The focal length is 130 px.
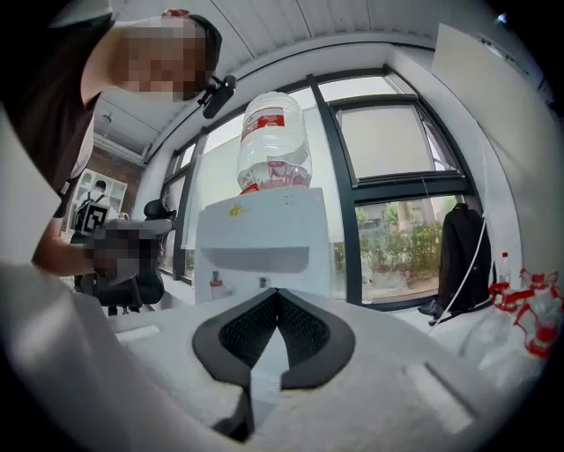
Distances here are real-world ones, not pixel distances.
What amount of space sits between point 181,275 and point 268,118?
165.6cm

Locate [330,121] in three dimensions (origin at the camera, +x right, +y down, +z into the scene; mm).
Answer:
(368, -740, 812)

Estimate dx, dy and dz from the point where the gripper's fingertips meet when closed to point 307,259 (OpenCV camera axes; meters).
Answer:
(0.047, 0.004, 0.086)

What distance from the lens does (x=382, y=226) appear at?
0.651 m

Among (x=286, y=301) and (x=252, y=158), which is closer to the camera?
(x=286, y=301)

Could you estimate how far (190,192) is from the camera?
4.723 feet

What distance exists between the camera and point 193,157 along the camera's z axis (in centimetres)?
151.7

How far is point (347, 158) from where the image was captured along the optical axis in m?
0.741

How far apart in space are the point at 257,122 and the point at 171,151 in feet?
8.929

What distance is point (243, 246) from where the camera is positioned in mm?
231

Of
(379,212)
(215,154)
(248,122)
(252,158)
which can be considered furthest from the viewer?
(215,154)

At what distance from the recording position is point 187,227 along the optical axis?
1376 mm

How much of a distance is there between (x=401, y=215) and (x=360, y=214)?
0.818ft

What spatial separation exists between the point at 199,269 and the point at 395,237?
89.6 cm

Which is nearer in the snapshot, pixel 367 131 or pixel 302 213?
pixel 302 213

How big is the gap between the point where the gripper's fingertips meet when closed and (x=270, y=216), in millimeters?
130

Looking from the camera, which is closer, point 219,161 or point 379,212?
point 379,212

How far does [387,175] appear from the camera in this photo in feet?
2.071

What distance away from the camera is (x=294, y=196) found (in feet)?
0.701

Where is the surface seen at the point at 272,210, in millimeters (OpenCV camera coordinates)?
(-14, -19, 221)

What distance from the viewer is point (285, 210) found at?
0.214 meters

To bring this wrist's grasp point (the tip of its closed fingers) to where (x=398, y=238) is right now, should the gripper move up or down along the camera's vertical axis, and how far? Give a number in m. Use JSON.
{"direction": "down", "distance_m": 0.042}

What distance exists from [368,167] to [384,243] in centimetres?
48.0

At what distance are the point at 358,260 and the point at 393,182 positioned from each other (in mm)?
488

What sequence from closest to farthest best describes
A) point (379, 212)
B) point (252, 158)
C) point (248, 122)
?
1. point (252, 158)
2. point (248, 122)
3. point (379, 212)

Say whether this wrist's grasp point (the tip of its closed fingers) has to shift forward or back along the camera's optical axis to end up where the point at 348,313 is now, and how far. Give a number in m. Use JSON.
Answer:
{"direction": "back", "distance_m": 0.042}

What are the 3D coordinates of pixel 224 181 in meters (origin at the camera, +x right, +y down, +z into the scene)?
(-0.569, -0.405, 1.248)
